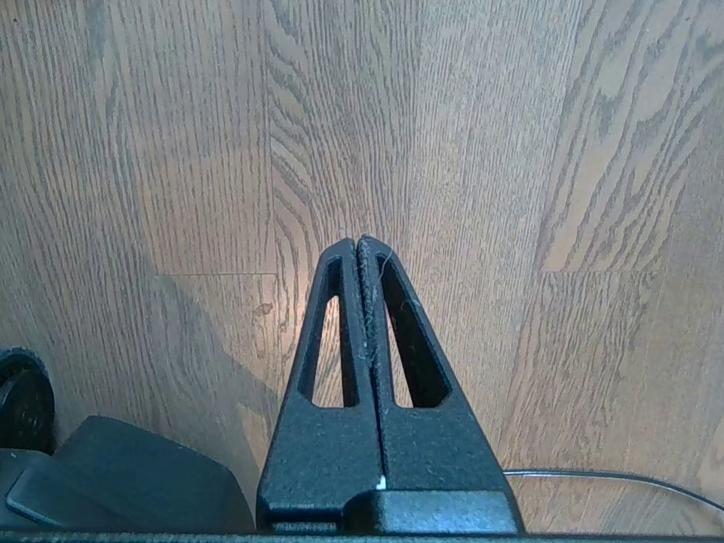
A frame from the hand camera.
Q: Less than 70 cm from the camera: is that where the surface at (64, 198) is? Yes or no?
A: yes
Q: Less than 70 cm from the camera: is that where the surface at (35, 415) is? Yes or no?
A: yes
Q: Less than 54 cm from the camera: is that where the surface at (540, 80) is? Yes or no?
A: yes
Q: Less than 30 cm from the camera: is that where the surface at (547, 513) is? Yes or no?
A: no
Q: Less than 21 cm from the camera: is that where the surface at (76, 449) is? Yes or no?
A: no
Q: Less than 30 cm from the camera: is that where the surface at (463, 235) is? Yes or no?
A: no
